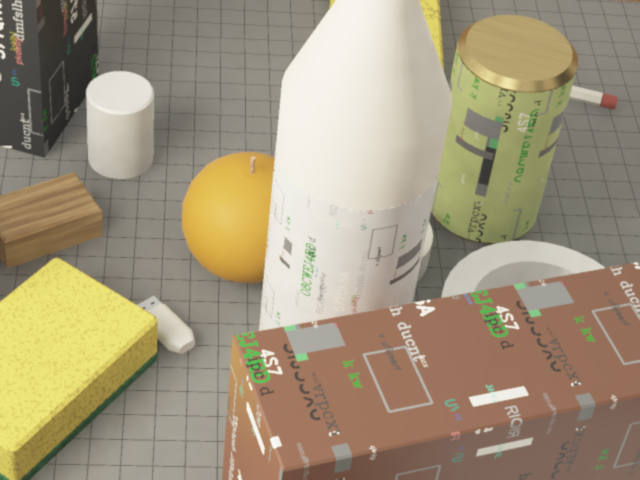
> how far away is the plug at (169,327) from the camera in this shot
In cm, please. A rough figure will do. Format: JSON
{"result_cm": 77}
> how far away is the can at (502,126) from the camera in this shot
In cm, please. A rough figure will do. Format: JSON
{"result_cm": 79}
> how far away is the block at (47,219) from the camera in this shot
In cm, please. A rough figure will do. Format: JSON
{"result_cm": 80}
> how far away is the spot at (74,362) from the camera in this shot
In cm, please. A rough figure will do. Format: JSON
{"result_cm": 72}
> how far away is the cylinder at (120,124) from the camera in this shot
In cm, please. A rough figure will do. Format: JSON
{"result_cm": 83}
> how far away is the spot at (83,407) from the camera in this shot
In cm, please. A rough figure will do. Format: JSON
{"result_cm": 72}
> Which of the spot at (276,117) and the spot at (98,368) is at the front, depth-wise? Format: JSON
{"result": "spot at (98,368)"}
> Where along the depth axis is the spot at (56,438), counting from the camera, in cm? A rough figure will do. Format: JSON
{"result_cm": 71}
